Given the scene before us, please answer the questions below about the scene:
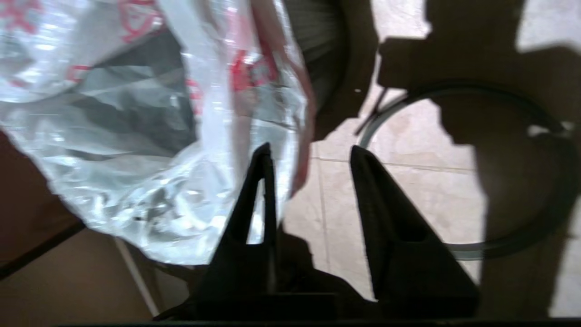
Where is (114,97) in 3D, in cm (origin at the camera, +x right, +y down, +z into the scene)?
(-16.1, -6.1, 26.5)

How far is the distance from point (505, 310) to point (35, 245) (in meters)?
0.94

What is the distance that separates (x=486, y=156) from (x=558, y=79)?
0.345 feet

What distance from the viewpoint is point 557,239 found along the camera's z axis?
36.7 cm

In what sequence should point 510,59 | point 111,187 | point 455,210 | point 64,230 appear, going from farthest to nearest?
point 64,230, point 455,210, point 510,59, point 111,187

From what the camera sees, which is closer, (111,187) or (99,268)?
(111,187)

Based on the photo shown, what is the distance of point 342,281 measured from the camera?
569 millimetres

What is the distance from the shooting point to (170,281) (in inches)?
35.99

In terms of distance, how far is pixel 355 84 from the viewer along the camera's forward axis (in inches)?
15.46

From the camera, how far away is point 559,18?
277 millimetres

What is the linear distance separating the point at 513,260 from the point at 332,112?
0.33 m

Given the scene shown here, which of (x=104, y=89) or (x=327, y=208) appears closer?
(x=104, y=89)

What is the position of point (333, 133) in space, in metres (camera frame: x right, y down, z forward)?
(0.064, -0.046, 0.439)

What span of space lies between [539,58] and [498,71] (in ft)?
0.12

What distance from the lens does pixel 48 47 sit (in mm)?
177

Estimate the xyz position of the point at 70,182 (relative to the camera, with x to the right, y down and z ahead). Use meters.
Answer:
(-0.181, 0.015, 0.237)

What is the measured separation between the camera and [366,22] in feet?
1.16

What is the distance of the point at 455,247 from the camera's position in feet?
1.42

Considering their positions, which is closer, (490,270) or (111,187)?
(111,187)

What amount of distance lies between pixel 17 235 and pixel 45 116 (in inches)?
23.69

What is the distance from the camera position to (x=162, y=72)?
0.29 meters

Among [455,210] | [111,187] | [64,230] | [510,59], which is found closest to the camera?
[111,187]

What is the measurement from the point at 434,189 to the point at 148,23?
38.8 centimetres
